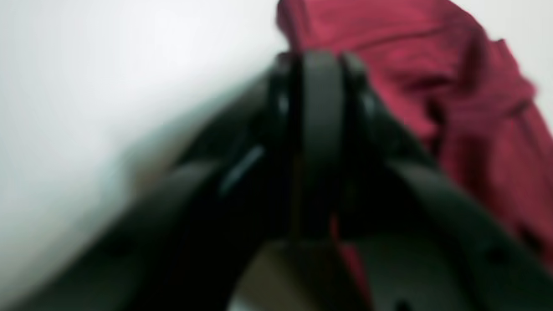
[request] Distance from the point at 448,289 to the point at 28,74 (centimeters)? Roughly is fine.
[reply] 15 centimeters.
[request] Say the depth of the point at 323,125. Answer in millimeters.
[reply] 100 millimeters.
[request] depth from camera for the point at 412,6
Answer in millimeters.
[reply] 217 millimeters.
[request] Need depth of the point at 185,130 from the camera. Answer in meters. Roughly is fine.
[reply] 0.18 meters.
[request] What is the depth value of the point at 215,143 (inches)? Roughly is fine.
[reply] 4 inches.
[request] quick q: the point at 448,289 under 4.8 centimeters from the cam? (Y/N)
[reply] N.
